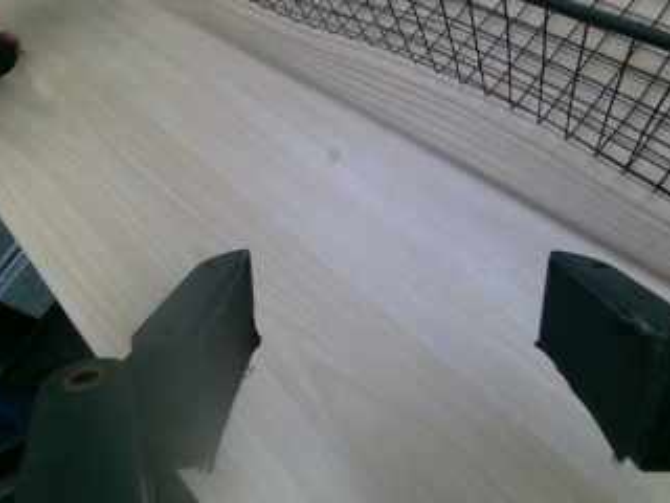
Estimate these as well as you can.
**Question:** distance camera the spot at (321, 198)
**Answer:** ~21.6 centimeters.

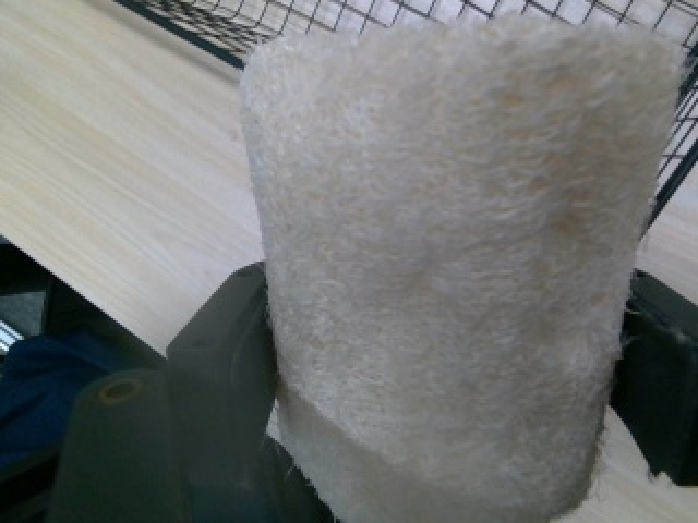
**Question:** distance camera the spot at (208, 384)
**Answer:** ~6.8 centimeters.

